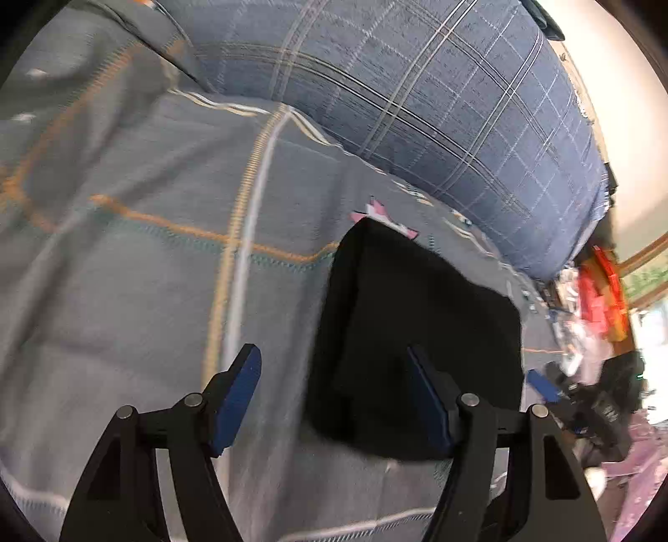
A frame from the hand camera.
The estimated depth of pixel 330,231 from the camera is 218 millimetres.
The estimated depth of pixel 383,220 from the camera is 270 millimetres.
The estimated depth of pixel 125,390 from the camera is 95 millimetres.
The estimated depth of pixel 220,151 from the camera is 189 millimetres.
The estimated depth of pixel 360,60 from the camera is 224 millimetres.
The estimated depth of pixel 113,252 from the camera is 116 millimetres.
